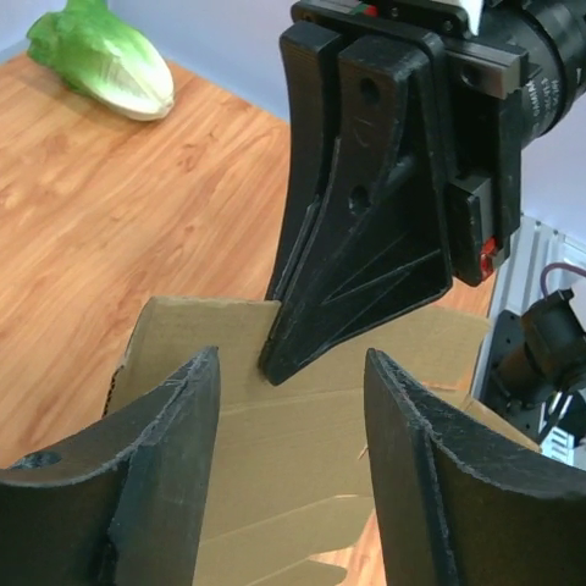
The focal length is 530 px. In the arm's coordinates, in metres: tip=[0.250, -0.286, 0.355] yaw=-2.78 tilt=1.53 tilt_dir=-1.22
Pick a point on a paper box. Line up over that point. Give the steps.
Paper box: pixel (291, 482)
Spot straight below the gripper: (241, 467)
Error right in the picture ≈ 0.029 m
Error up in the picture ≈ 0.007 m (as if seen from straight overhead; perspective puts the point's pixel below the landing spot)
Picture right, in the arm's axes = (cos(yaw), sin(yaw)) = (cos(-2.78), sin(-2.78)) = (-0.935, -0.354)
Picture up, in the arm's axes = (-sin(yaw), cos(yaw)) = (0.354, -0.935)
Move = error right × picture right + error up × picture up = 0.029 × (-0.935, -0.354) + 0.007 × (0.354, -0.935) = (-0.025, -0.017) m
Target = tip + move = (0.250, -0.286) + (-0.025, -0.017) = (0.225, -0.303) m
Length of the move = √((-0.025)² + (-0.017)²) = 0.030 m
Lined up before moving (within 0.02 m)? 0.030 ≥ 0.02, so no
